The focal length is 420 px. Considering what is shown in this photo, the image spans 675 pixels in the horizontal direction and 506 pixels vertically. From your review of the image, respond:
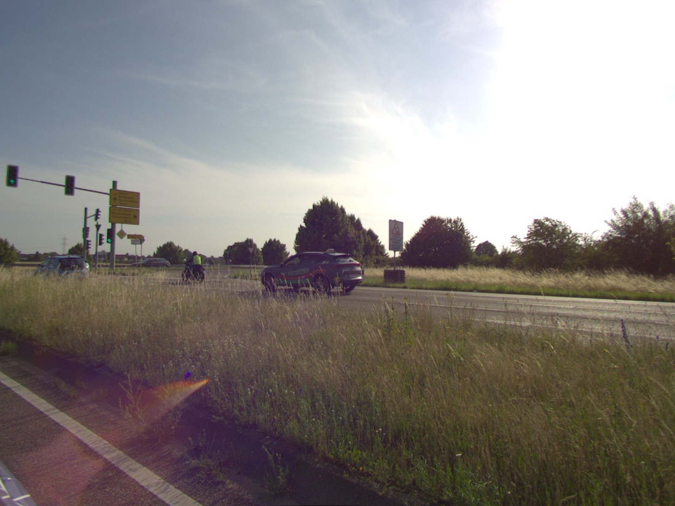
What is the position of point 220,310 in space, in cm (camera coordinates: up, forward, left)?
(-111, 828, 232)

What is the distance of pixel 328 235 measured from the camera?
40.9 metres

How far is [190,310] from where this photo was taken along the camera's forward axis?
8181 millimetres

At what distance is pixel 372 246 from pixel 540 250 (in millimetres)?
25888

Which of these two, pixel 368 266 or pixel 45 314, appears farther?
pixel 368 266

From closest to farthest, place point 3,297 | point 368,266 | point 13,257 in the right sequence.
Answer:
1. point 3,297
2. point 368,266
3. point 13,257

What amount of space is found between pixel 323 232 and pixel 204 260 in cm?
2054

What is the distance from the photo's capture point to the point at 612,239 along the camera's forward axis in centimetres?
3817

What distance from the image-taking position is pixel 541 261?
34543 mm

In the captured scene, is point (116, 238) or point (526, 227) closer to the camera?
point (116, 238)

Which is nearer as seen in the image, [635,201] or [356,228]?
[635,201]

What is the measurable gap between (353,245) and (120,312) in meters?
32.5

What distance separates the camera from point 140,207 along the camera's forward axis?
114ft

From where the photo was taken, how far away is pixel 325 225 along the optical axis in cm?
4057

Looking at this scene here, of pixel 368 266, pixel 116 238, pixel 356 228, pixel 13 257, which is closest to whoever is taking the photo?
pixel 368 266

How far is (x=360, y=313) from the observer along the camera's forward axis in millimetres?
7762

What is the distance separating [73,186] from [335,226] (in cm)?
2249

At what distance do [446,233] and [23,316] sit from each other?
193 feet

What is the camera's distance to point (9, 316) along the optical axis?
8.06m

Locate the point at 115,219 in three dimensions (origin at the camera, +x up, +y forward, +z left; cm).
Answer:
(266, 3341, 1796)

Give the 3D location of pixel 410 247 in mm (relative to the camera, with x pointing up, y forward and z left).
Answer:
(801, 63640, -10896)

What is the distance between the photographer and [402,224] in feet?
76.8

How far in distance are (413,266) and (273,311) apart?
5602cm
